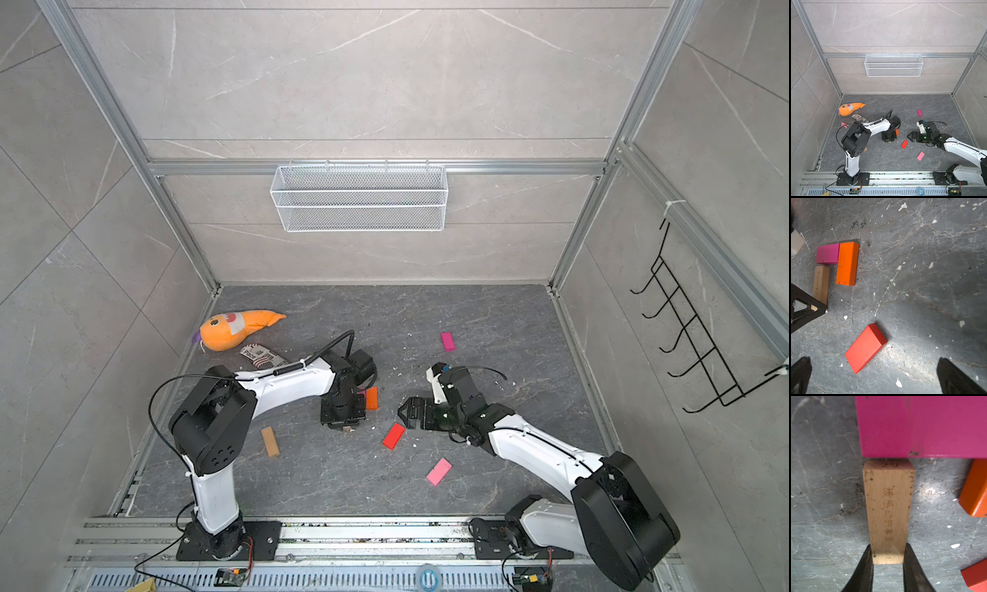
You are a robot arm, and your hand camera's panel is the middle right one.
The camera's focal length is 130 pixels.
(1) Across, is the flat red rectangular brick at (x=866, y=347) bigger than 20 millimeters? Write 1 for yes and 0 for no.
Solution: 1
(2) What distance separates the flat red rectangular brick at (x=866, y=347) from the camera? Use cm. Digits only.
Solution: 16.7
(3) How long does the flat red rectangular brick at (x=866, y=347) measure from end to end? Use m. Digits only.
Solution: 0.063
